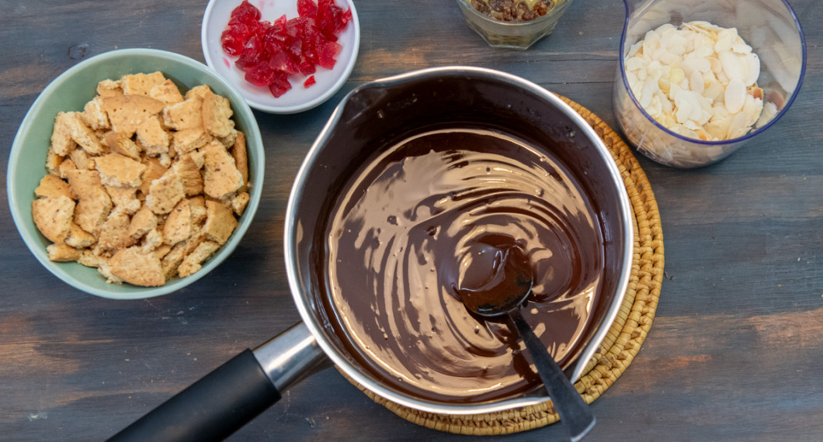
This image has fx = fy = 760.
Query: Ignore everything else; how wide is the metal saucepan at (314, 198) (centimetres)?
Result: 16.3
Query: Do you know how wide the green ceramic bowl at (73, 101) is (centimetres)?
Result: 13.5
